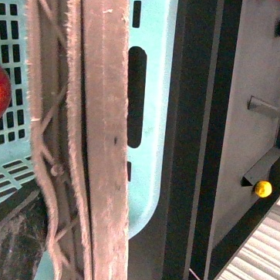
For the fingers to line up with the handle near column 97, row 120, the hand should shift 24 millimeters to the left.
